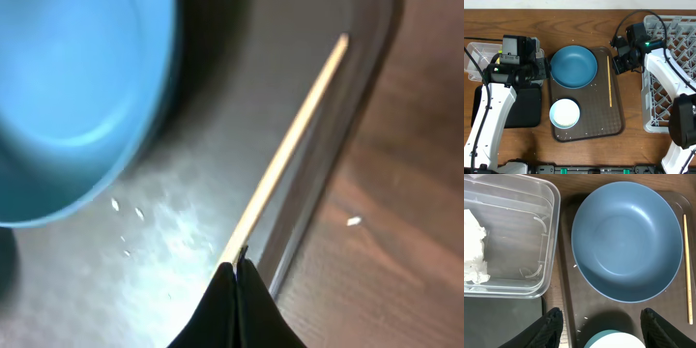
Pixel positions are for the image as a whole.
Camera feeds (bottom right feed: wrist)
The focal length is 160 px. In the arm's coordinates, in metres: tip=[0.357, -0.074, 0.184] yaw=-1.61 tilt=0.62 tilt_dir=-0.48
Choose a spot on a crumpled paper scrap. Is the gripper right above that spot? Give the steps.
Crumpled paper scrap: at (466, 245)
Spot straight below the gripper: (568, 289)
Error right in the image ≈ -0.143 m
Error up in the image ≈ 0.062 m
Image right, in the arm's axes = (cos(yaw), sin(yaw)) = (cos(-1.61), sin(-1.61)) = (-0.039, -0.999)
Image up, in the arm's axes = (-sin(yaw), cos(yaw)) = (0.999, -0.039)
Move = error right × image right + error up × image up = -0.143 × (-0.039, -0.999) + 0.062 × (0.999, -0.039) = (0.068, 0.140) m
New position = tip + move = (0.357, -0.074) + (0.068, 0.140) = (0.425, 0.066) m
Distance to move = √(0.068² + 0.140²) = 0.156 m
Lined up (within 0.02 m)? 0.156 ≥ 0.02, so no
